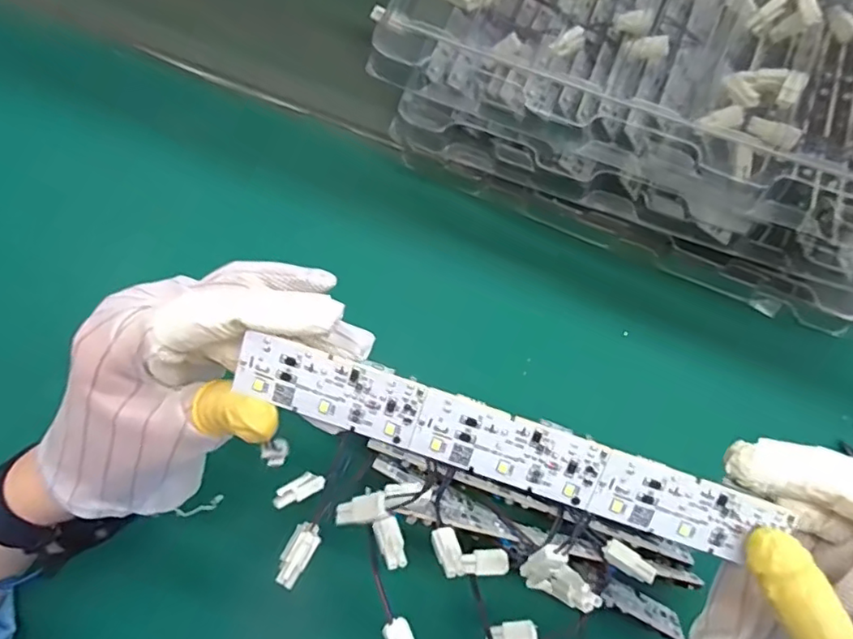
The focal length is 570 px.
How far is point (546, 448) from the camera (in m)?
0.19
